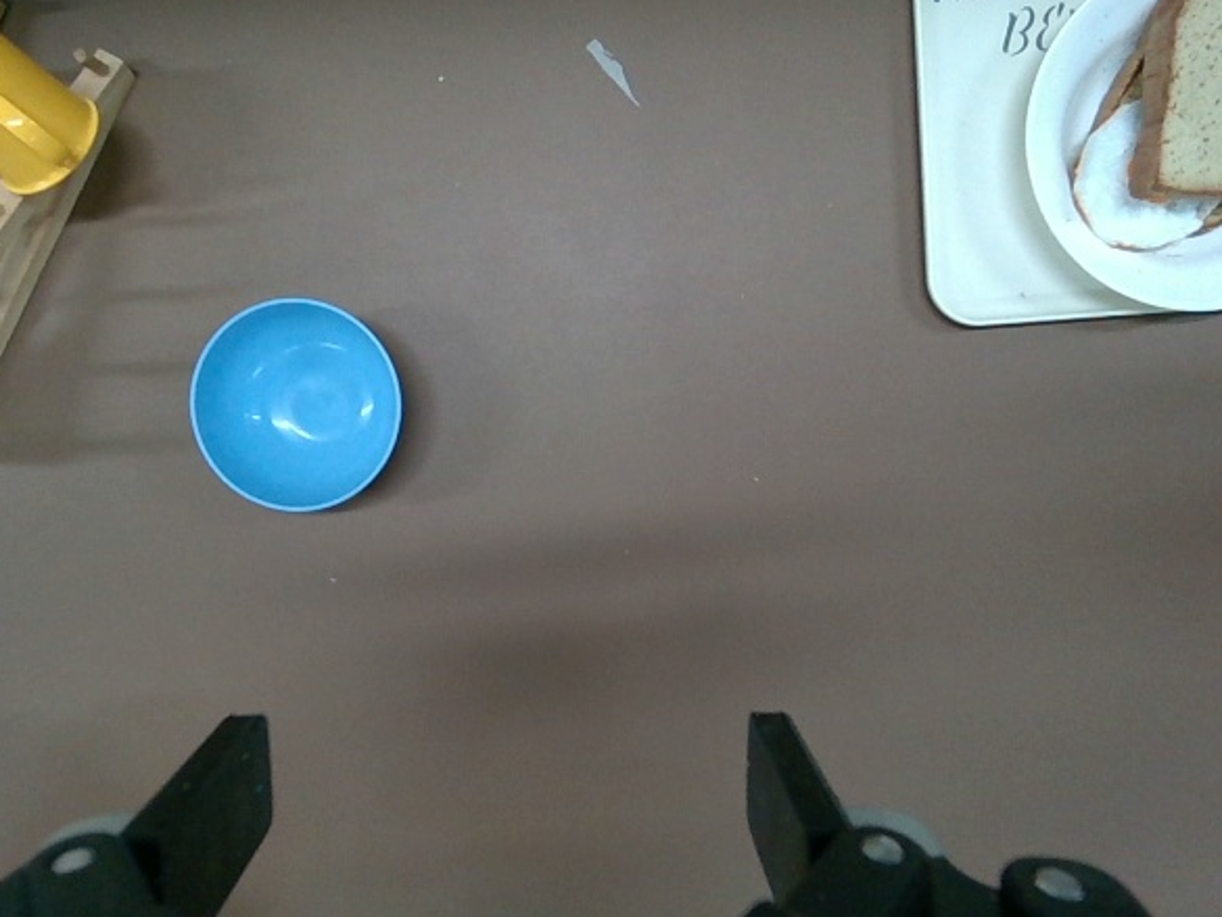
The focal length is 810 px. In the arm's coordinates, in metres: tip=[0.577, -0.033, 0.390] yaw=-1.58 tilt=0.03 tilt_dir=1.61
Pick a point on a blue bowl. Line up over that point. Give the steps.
Blue bowl: pixel (293, 395)
Going straight down, the gripper lands at: (567, 464)
Gap right in the picture ≈ -0.184 m
Gap up in the picture ≈ 0.050 m
Picture right, in the arm's axes = (cos(yaw), sin(yaw)) = (cos(-1.58), sin(-1.58)) = (-0.009, -1.000)
Picture up, in the arm's axes = (-sin(yaw), cos(yaw)) = (1.000, -0.009)
Move = gap right × picture right + gap up × picture up = -0.184 × (-0.009, -1.000) + 0.050 × (1.000, -0.009) = (0.052, 0.184) m
New position = tip + move = (0.577, -0.033) + (0.052, 0.184) = (0.629, 0.151) m
Length of the move = √(0.052² + 0.184²) = 0.191 m
Lined up already (within 0.02 m)? 0.191 ≥ 0.02, so no
